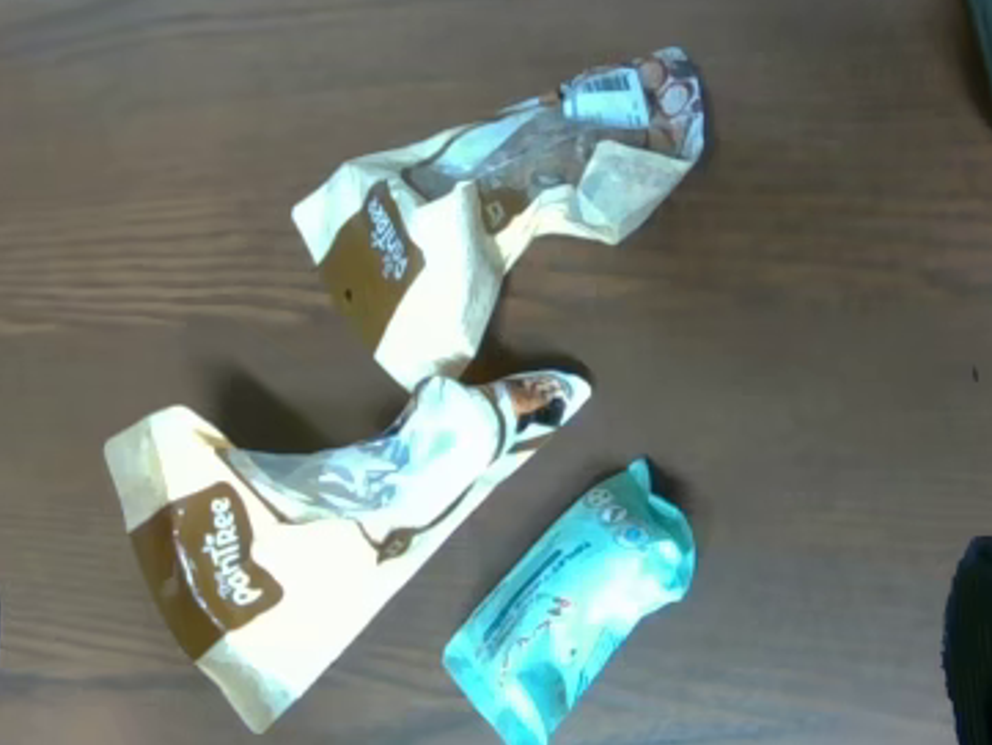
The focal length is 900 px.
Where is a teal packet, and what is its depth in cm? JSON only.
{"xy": [605, 570], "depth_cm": 35.3}
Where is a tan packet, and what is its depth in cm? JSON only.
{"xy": [421, 218], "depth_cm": 42.0}
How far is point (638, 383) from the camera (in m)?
0.422
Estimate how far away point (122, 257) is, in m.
0.538
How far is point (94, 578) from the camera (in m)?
0.474
